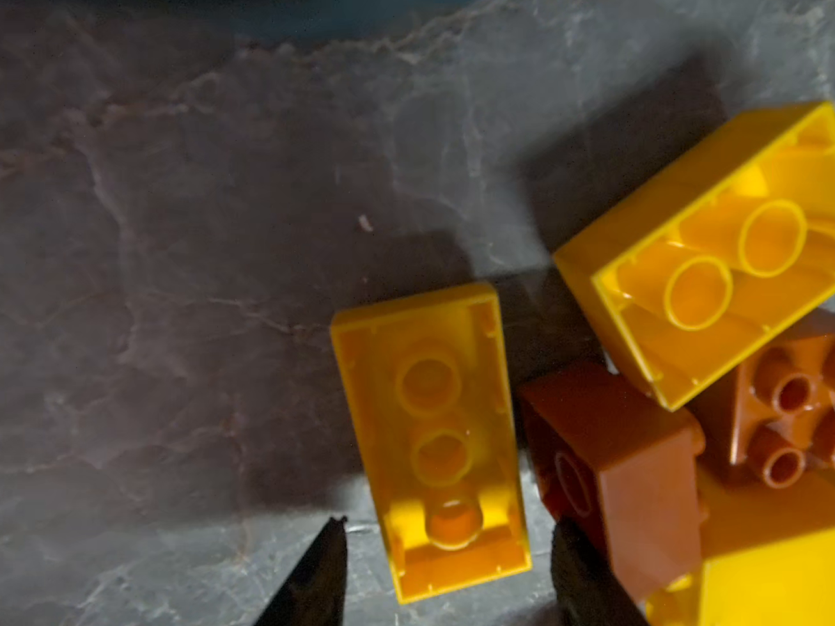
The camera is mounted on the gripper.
1. If a marble started at the brown brick seen at (618, 447) and rolled straight toward the right edge of the photo, would it cross the photo's centre line?
no
2. Suppose the brown brick seen at (618, 447) and the upturned yellow plastic lego brick seen at (433, 435) switched positions. On which side of the upturned yellow plastic lego brick seen at (433, 435) would the brown brick seen at (618, 447) then be, left or right?
left
